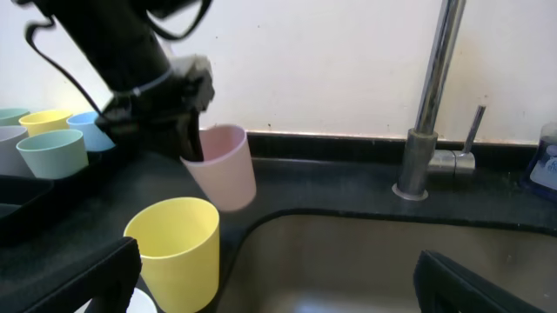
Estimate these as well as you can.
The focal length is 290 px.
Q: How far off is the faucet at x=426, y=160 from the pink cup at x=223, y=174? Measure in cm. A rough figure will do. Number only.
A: 27
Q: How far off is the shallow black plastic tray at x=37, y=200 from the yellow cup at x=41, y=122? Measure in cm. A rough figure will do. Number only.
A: 23
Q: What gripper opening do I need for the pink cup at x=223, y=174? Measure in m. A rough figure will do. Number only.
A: 0.06
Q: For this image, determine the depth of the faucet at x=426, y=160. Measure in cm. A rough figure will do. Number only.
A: 38
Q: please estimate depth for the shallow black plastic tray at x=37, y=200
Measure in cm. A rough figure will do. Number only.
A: 35
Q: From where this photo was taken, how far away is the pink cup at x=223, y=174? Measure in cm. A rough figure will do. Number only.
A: 29
